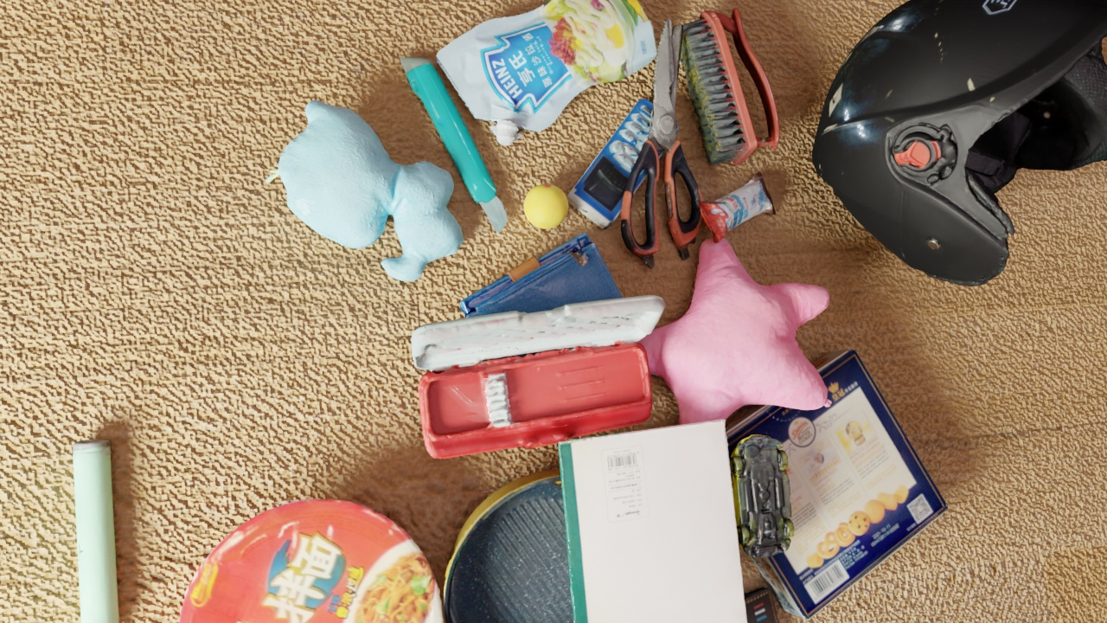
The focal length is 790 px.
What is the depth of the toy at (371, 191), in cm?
67.7
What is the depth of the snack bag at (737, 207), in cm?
75.2
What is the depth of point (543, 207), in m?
0.69
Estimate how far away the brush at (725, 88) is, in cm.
75.3
